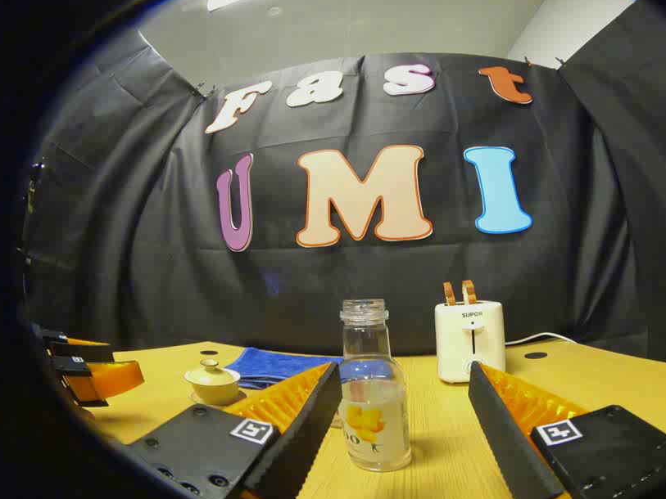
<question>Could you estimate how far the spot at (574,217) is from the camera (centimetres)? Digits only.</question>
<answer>47.2</answer>
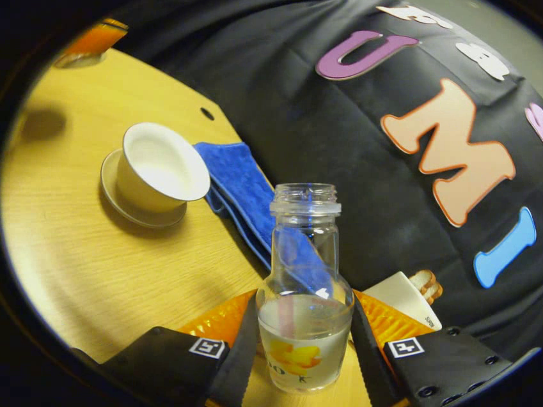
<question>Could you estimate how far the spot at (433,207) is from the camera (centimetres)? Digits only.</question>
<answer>35.4</answer>
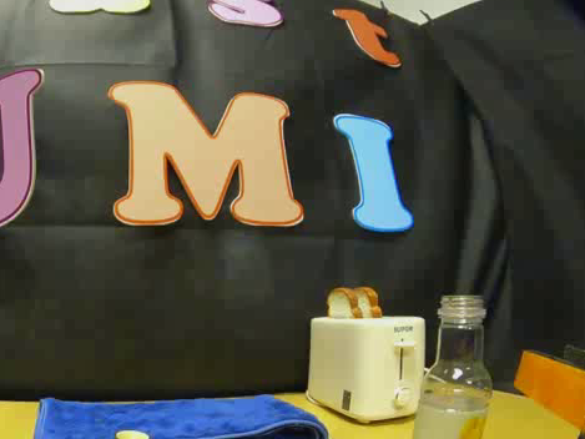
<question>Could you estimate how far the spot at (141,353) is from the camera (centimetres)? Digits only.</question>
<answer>58.1</answer>
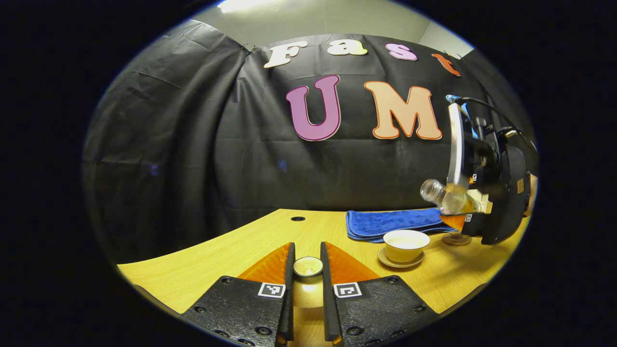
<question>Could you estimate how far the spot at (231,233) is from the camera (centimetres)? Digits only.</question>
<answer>35.1</answer>
